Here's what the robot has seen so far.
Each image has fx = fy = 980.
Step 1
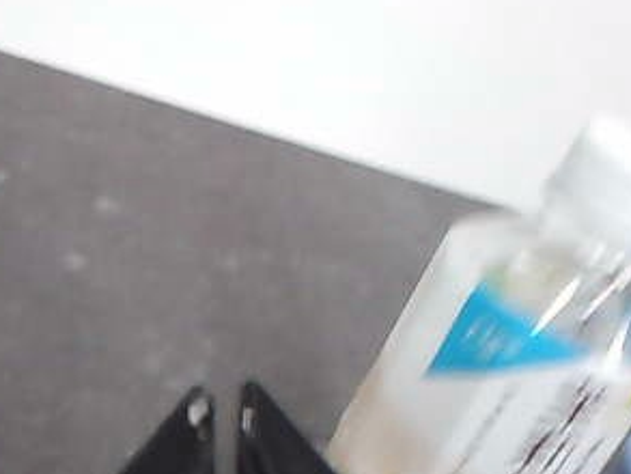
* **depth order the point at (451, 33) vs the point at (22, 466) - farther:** the point at (451, 33)
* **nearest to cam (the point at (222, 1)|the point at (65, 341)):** the point at (65, 341)
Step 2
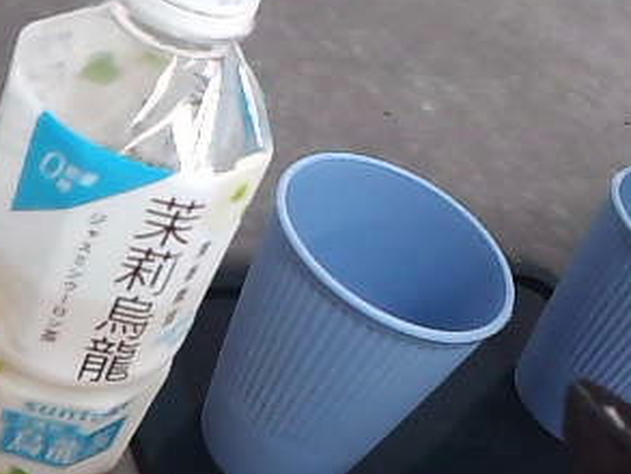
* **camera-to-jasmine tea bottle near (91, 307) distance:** 22.0 cm
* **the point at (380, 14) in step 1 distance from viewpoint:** 76.6 cm
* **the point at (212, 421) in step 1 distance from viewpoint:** 12.1 cm
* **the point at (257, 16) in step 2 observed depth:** 64.9 cm
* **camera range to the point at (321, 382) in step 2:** 31.0 cm
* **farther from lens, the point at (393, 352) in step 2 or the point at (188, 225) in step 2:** the point at (393, 352) in step 2
